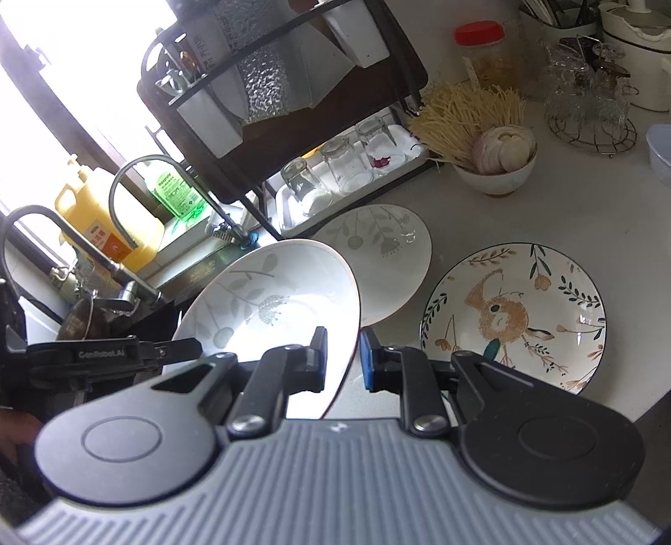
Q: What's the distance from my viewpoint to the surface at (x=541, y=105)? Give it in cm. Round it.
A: Roughly 44 centimeters
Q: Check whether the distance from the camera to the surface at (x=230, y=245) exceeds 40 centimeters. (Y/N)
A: Y
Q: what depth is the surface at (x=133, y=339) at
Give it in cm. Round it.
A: Roughly 17 centimeters
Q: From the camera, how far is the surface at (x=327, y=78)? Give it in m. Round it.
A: Roughly 0.36 meters
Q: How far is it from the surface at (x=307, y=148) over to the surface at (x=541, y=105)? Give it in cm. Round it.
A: Roughly 45 centimeters
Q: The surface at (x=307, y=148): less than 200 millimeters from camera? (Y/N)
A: N
